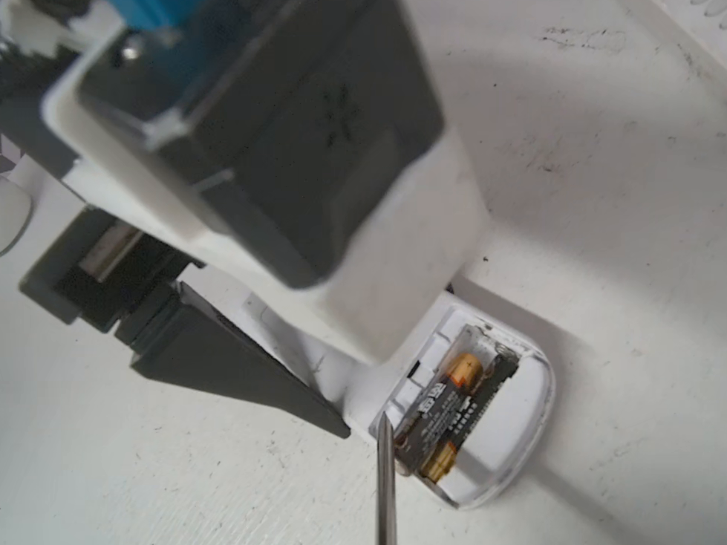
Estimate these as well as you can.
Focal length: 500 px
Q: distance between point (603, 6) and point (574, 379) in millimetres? 157 mm
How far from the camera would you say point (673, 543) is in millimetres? 118 mm
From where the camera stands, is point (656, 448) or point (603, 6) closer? Point (656, 448)
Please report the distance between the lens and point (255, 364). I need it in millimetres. 147 mm
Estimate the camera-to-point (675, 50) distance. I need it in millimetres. 189 mm
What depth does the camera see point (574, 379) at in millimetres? 149 mm
